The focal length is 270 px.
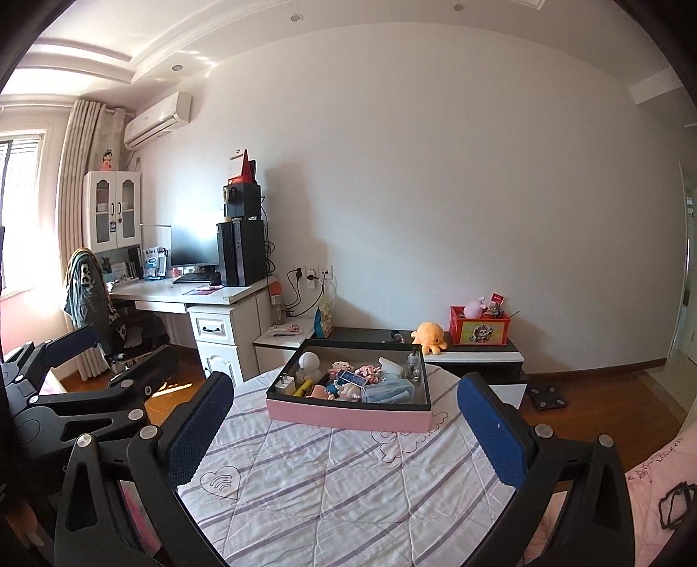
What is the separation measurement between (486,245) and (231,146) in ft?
6.044

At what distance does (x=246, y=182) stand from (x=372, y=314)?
1107 mm

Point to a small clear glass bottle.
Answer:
(413, 365)

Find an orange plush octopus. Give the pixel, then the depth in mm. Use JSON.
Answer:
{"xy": [429, 337], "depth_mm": 1325}

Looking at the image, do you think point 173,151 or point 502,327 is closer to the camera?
point 502,327

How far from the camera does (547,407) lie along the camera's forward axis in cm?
122.7

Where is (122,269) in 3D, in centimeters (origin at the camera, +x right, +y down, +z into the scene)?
(-205.4, -26.9, 185.8)

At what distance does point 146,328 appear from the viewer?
1519 mm

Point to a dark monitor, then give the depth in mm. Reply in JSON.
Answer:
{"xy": [195, 242], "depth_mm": 1639}

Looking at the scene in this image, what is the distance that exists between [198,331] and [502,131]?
2162 millimetres

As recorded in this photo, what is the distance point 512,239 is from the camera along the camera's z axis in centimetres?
137.6

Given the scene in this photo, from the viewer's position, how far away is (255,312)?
4.833ft

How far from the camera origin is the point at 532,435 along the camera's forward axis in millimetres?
69

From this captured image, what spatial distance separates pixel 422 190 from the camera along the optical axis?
1431mm

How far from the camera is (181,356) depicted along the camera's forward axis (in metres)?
2.062

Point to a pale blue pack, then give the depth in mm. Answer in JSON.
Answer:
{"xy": [388, 391], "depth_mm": 439}

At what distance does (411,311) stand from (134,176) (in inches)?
105.34

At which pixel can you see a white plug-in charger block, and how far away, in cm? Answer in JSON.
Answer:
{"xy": [285, 384], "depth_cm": 47.5}

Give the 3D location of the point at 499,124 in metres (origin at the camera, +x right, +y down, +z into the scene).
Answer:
(0.974, -1.087, 1.209)

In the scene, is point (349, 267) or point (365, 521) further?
point (349, 267)

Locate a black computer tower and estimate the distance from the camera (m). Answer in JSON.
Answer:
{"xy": [243, 252], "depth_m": 1.394}

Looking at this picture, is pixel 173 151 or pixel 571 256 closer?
pixel 571 256

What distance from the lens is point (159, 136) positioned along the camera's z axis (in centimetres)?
167.3
